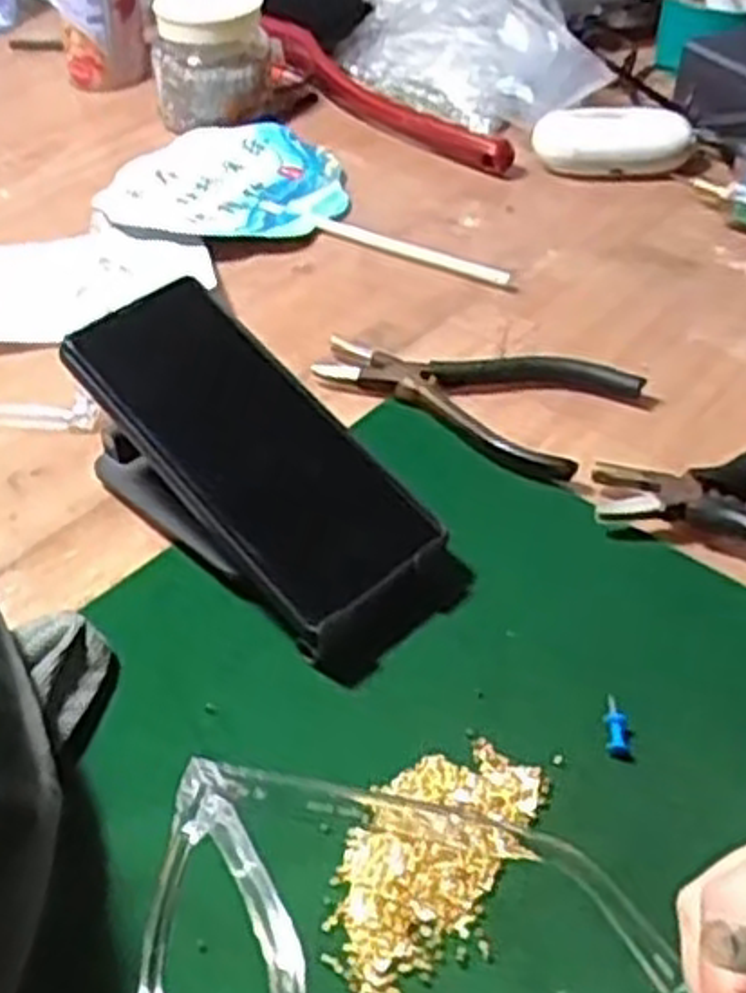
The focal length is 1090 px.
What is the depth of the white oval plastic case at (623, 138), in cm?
69.1
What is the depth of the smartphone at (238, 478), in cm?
46.1
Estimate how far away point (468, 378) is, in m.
0.52
